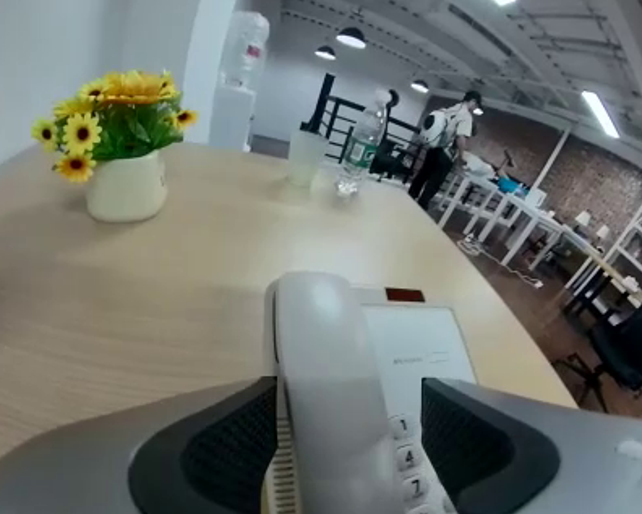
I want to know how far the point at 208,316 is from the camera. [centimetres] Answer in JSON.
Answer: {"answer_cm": 20.8}
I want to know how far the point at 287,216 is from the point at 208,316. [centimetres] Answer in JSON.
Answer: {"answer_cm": 22.3}
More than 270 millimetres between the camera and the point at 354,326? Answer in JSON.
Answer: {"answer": false}
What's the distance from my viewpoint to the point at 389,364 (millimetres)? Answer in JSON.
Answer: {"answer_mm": 147}
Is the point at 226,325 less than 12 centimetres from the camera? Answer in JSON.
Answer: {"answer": false}
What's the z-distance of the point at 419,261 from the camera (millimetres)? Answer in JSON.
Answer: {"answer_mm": 400}
